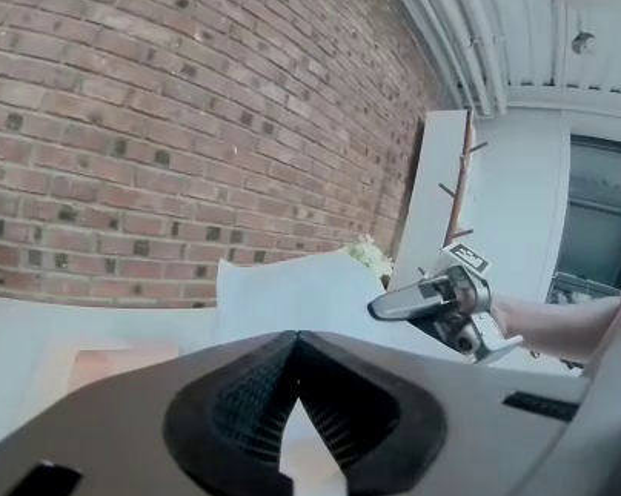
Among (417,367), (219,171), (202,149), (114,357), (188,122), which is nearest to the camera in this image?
(417,367)

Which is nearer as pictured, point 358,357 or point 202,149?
point 358,357

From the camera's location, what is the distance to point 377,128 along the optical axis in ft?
3.46

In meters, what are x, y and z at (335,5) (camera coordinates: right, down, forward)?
(0.122, -1.008, 0.664)

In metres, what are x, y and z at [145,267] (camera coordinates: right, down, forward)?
(-0.433, 0.063, 0.534)

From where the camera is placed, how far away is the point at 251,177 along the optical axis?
0.67 metres

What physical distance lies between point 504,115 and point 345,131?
235.5 cm

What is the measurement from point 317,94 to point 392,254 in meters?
1.10

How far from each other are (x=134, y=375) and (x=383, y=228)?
4.511 ft

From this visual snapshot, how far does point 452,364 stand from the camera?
0.08 m

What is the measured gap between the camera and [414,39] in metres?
1.13

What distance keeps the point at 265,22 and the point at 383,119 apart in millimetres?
765

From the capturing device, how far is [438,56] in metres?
1.44

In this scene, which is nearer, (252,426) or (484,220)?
(252,426)

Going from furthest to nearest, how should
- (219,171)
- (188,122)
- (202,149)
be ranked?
(219,171)
(202,149)
(188,122)

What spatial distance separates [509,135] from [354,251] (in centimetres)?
259.2

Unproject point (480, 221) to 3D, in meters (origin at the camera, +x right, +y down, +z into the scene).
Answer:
(1.665, -0.217, 1.994)

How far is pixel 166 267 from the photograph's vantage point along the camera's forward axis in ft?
1.89

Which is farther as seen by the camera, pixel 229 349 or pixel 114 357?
pixel 114 357

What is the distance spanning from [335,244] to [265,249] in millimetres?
382

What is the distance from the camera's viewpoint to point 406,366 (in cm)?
7.8

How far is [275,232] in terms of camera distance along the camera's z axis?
805 millimetres

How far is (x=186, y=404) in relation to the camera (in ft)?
0.18
